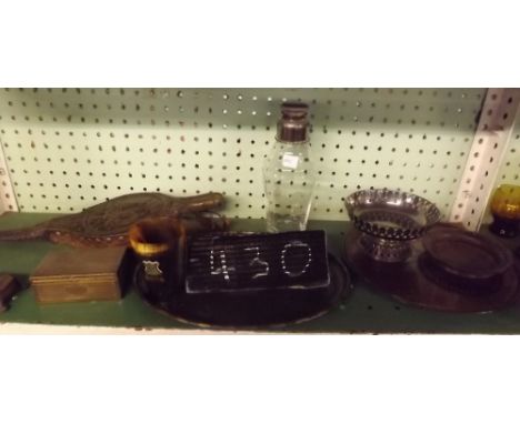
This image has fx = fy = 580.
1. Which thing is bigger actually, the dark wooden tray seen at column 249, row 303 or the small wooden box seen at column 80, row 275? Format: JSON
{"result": "dark wooden tray"}
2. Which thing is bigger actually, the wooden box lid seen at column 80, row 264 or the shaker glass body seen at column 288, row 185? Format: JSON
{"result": "shaker glass body"}
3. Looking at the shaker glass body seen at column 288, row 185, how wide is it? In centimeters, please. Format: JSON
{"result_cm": 8.8}
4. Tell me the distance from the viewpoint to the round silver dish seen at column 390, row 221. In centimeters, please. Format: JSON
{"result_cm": 98.0}
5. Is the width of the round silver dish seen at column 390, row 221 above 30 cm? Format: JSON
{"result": false}
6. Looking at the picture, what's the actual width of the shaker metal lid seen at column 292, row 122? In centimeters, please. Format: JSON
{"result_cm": 5.8}
